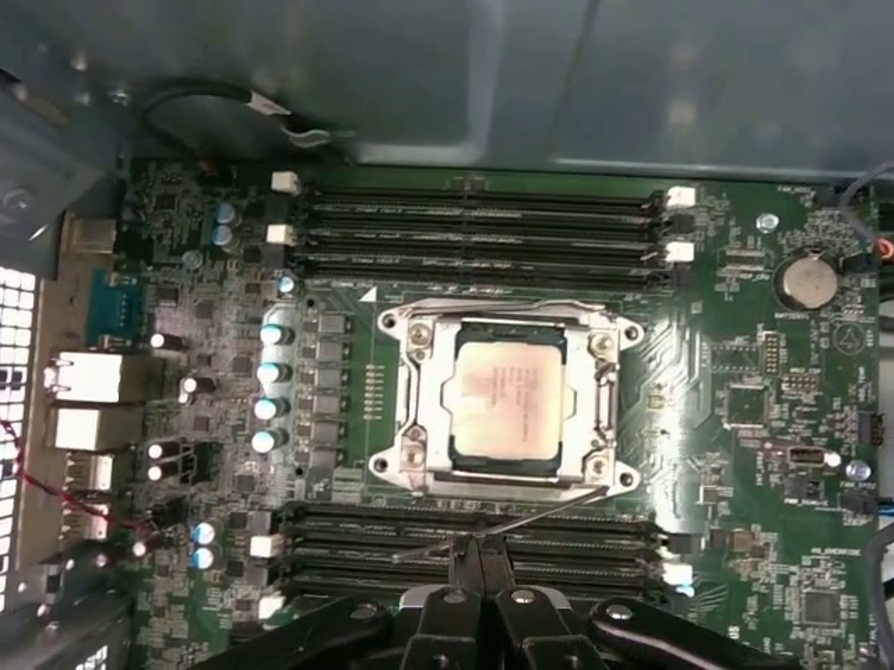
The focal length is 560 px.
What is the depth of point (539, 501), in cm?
21.0
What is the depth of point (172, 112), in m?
0.182
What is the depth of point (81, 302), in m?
0.206
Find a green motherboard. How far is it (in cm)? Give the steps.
Pixel: (741, 426)
Edge pixels: (147, 414), (876, 416)
Size in the image = sqrt((876 - 147)**2 + (416 - 414)**2) = 729 px
Actual size ~ 28.1 cm
Distance = focal length * actual size / size in the image = 560 * 28.1 / 729 = 21.6 cm
